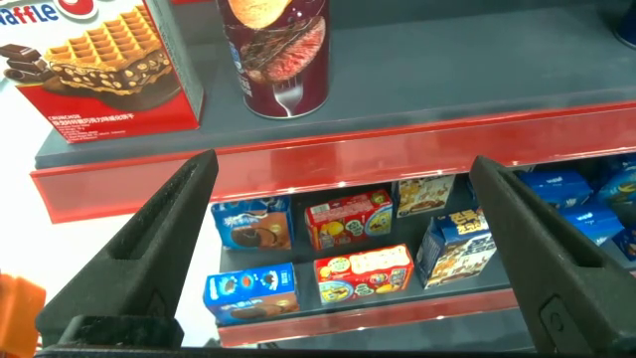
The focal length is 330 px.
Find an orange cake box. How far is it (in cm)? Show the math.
Location: (356, 274)
Endpoints: (318, 282), (412, 265)
Apparent span = sqrt((412 - 318)^2 + (282 - 265)^2) = 96 px
Real span: about 13.2 cm
Depth = focal length * real span / apparent span = 330 * 13.2 / 96 = 45.4 cm
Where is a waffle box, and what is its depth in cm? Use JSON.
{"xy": [95, 64], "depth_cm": 16.8}
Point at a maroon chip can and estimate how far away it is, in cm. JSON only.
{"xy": [276, 29], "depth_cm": 17.0}
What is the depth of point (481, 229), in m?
0.412
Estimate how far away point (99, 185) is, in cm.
20.2
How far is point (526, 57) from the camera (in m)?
0.254
